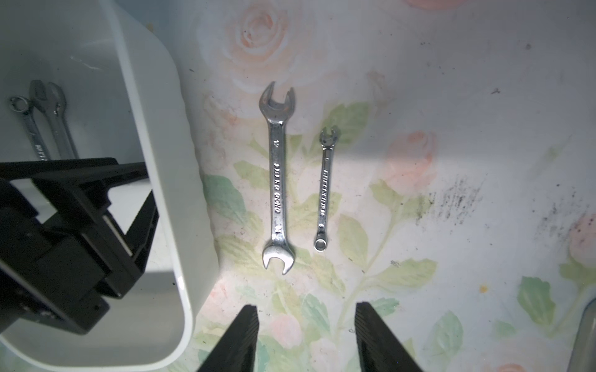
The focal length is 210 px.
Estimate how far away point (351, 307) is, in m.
0.200
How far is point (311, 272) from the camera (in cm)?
19.7
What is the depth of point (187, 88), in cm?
17.3
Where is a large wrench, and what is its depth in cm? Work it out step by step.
Pixel: (277, 180)
Edge pixels: (276, 258), (277, 102)
Apparent span = sqrt((277 - 276)**2 + (258 - 102)**2) = 156 px
Actual span ~ 12.6 cm
Distance = focal length * actual span / apparent span = 210 * 12.6 / 156 = 17.0 cm
